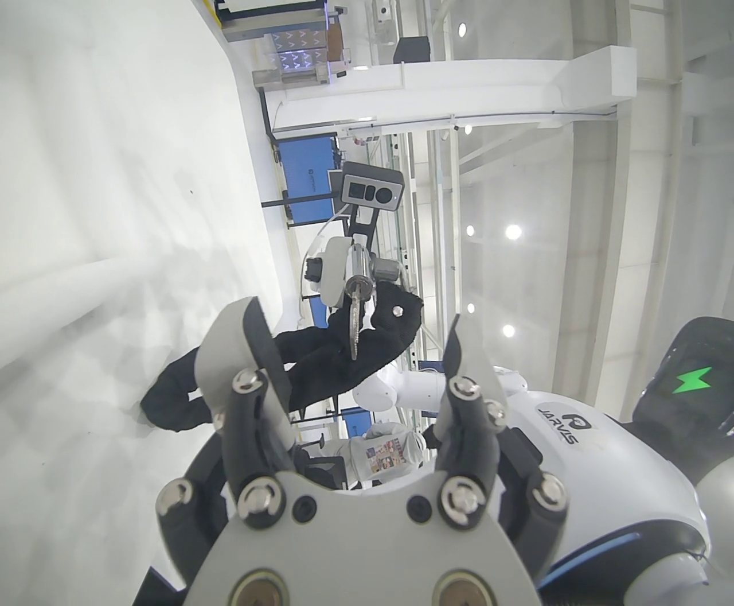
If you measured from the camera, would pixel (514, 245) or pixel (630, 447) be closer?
Pixel (630, 447).
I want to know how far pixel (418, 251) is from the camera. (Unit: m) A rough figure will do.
~5.8 meters.
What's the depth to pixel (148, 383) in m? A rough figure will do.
~0.2 meters.
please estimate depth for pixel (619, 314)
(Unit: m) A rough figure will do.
~3.7 meters.
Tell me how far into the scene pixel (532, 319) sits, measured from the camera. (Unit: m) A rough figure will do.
~4.8 meters.
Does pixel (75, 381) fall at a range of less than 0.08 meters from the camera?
Nope.
